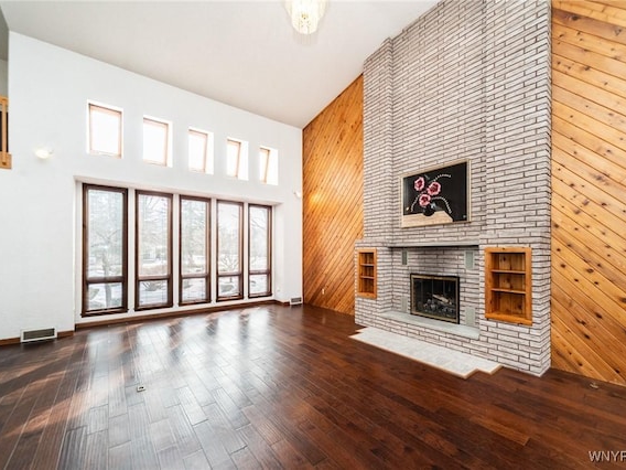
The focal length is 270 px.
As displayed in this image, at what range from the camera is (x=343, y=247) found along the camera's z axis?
233 inches

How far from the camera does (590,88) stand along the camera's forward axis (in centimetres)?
301

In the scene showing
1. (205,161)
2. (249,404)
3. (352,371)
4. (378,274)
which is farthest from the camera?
(205,161)

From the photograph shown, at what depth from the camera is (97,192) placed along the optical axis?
4.85 meters

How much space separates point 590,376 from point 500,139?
280 cm

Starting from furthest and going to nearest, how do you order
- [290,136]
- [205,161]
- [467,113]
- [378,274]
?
[290,136] → [205,161] → [378,274] → [467,113]

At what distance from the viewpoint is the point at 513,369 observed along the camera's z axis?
3.20m

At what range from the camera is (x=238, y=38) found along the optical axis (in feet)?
14.8

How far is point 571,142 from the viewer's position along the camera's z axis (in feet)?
10.2

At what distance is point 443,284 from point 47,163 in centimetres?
654

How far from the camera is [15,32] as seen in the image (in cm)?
393

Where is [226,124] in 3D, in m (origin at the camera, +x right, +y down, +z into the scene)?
(-1.98, -2.51, 6.02)

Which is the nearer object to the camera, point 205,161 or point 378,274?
point 378,274

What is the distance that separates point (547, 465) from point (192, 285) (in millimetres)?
5811

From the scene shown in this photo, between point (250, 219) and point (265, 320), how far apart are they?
8.74ft

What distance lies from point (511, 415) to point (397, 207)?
10.5ft

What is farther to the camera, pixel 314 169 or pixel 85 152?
pixel 314 169

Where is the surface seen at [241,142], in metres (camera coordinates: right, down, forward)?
(-1.72, -2.19, 6.34)

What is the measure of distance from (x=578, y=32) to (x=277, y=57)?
422 centimetres

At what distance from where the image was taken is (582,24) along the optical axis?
306 cm

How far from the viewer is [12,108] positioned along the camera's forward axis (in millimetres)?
3893

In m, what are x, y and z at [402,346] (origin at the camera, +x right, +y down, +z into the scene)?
(1.24, 1.56, 3.82)
